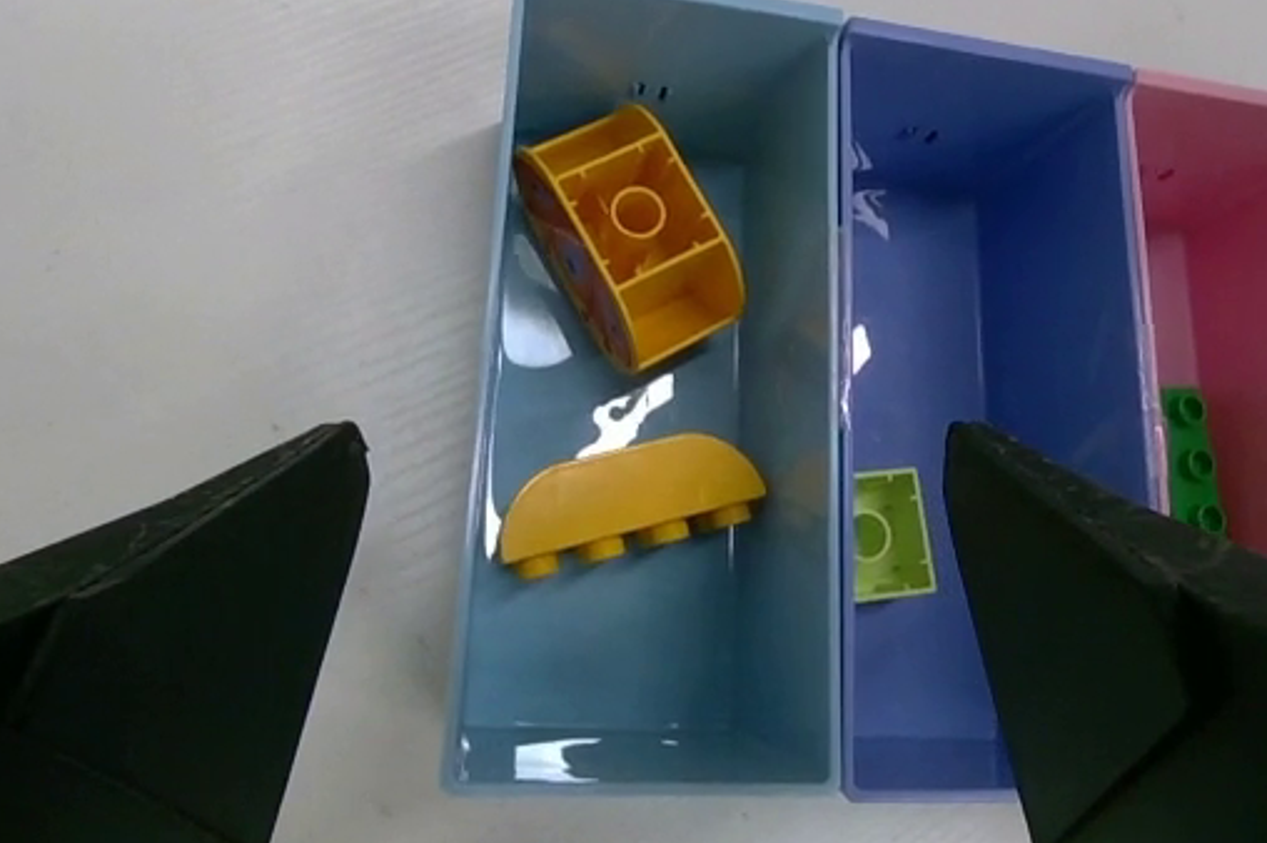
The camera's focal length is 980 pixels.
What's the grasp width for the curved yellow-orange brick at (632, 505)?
about 0.9 inches

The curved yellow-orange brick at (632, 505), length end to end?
about 2.4 inches

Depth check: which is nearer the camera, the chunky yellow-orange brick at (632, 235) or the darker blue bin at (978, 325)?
the chunky yellow-orange brick

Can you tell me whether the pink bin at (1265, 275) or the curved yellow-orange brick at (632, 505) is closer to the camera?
the curved yellow-orange brick

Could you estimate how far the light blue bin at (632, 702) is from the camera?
about 9.6 inches

